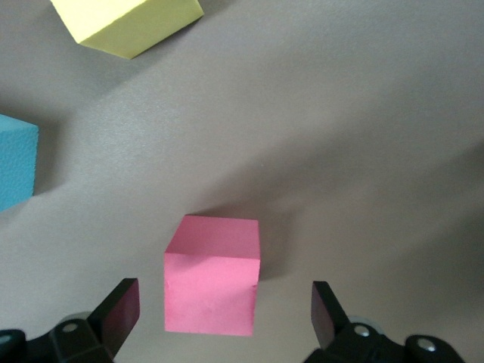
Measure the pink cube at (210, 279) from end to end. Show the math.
Real span ≈ 8.1 cm
Endpoints: (207, 332), (214, 217)
Span in the image = √((214 − 207)² + (332 − 217)²) = 115 px
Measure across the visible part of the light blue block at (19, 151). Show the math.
Real span ≈ 6.1 cm
Endpoints: (19, 120), (19, 202)
Span in the image = 202 − 120 = 82 px
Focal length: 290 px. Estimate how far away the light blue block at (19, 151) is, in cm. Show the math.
Distance from the camera = focal length × real span ÷ span in the image = 290 × 6.1 ÷ 82 = 21.6 cm
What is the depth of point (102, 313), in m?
0.12
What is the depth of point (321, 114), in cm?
21.1
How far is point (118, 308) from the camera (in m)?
0.13
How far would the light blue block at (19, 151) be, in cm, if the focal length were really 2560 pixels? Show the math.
Distance from the camera = focal length × real span ÷ span in the image = 2560 × 6.1 ÷ 82 = 190.4 cm
